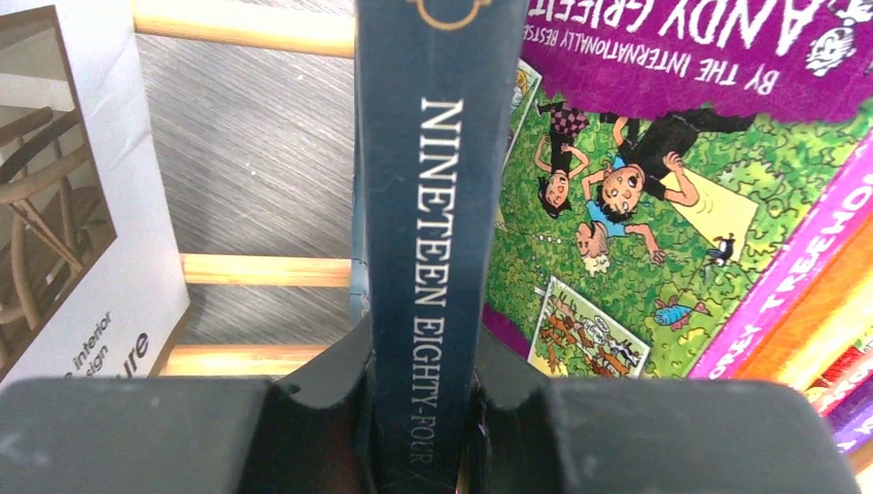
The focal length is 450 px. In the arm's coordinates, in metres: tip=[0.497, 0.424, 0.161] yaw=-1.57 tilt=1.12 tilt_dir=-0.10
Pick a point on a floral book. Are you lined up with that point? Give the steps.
Floral book: at (686, 192)
Spot straight below the gripper: (379, 332)
Gap right in the image: about 0.044 m
Gap up in the image: about 0.018 m
Image right, in the arm's axes = (cos(yaw), sin(yaw)) = (cos(-1.57), sin(-1.57)) = (0.001, -1.000)
Image up, in the arm's axes = (-sin(yaw), cos(yaw)) = (1.000, 0.001)
Move = gap right * image right + gap up * image up = 0.044 * (0.001, -1.000) + 0.018 * (1.000, 0.001) = (0.018, -0.044) m
Target = tip + move = (0.497, 0.424) + (0.018, -0.044) = (0.515, 0.380) m
Length of the move = sqrt(0.018^2 + (-0.044)^2) = 0.048 m
Lined up (within 0.02 m)? 0.048 >= 0.02, so no
